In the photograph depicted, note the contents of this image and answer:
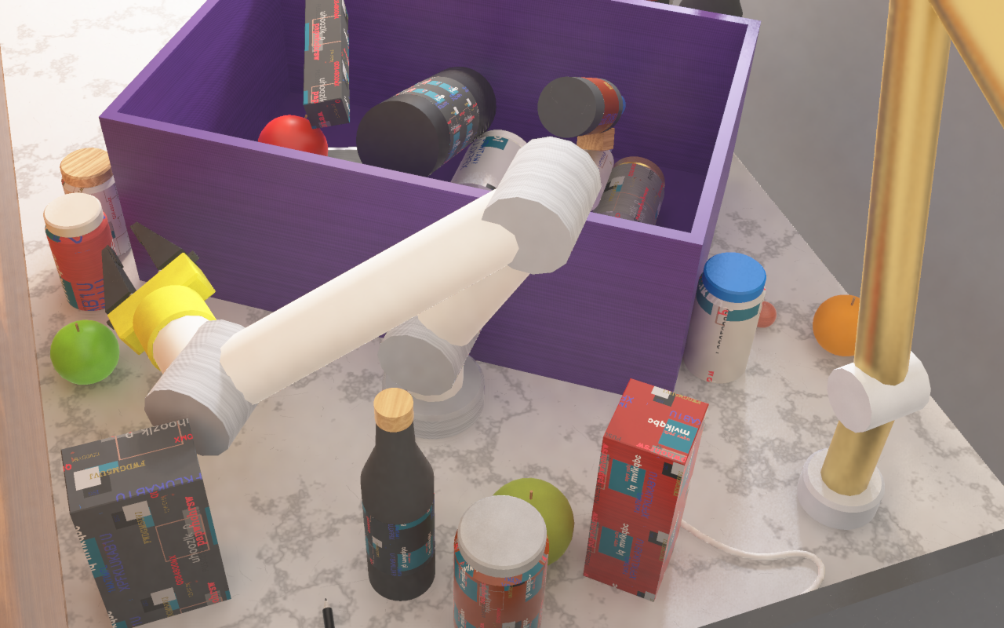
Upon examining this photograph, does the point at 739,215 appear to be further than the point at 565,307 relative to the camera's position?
Yes

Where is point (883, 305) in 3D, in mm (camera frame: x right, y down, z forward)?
(308, -7, 954)

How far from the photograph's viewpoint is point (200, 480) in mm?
913

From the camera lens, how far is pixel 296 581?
1.050m

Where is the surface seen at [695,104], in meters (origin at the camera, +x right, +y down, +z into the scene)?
(0.231, -0.251, 1.413)

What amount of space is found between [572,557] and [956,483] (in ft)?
1.278

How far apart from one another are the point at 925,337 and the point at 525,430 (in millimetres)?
551

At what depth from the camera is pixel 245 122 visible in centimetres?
146.1

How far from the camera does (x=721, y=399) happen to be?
1.219 meters

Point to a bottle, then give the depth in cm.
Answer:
(427, 122), 117.5 cm

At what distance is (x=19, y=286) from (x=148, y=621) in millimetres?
639

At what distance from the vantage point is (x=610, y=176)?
137.4cm

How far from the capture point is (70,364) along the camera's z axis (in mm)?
1165

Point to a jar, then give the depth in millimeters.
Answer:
(78, 247), 1210 millimeters

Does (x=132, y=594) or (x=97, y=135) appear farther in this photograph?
(x=97, y=135)

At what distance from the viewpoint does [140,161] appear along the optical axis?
1.188 metres

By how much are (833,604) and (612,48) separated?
742 mm

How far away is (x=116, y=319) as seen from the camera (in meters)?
1.091

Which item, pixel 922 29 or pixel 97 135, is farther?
pixel 97 135
